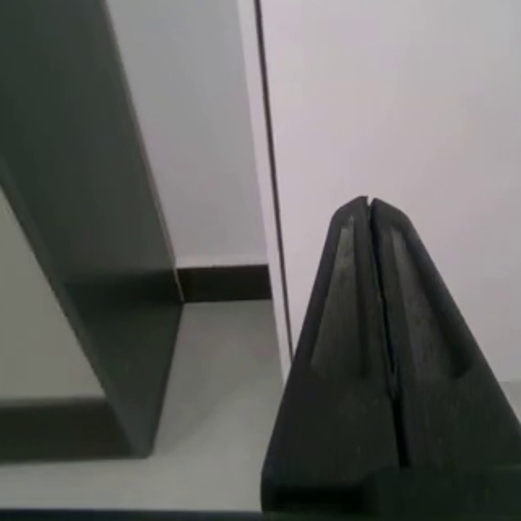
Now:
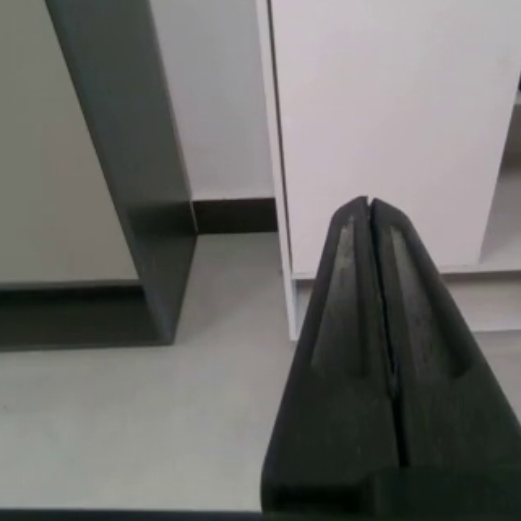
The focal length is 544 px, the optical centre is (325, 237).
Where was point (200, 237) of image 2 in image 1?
[186, 307]
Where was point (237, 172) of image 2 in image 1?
[229, 237]
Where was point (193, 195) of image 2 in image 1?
[177, 261]
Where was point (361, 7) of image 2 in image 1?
[390, 88]
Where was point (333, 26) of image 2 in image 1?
[351, 113]
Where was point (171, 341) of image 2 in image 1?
[149, 452]
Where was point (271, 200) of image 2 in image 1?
[265, 266]
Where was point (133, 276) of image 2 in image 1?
[99, 391]
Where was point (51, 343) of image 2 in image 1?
[3, 457]
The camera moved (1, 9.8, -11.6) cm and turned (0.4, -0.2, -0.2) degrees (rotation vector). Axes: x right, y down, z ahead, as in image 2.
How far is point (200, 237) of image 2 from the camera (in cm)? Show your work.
Match in image 1: (186, 307)
Lens distortion: small
With the camera's turn undone = (186, 307) rotated by (-0.4, 0.2, 0.2) degrees = (188, 310)
Shift in y = 310 − 237 = 73 px
Pixels from centre = 310 − 237 = 73 px
Depth = (focal length × move down − pixels from centre × move ahead) / shift = (544 × 9.8 − 73 × (-11.6)) / 73 = (5331.2 − (-846.8)) / 73 = 6178 / 73 = 84.6 cm
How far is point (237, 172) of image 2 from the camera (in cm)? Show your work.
Match in image 1: (229, 237)
Lens distortion: small
With the camera's turn undone = (229, 237) rotated by (-0.4, 0.2, 0.2) degrees = (231, 240)
Shift in y = 240 − 172 = 68 px
Pixels from centre = 240 − 237 = 3 px
Depth = (focal length × move down − pixels from centre × move ahead) / shift = (544 × 9.8 − 3 × (-11.6)) / 68 = (5331.2 − (-34.8)) / 68 = 5366 / 68 = 78.9 cm
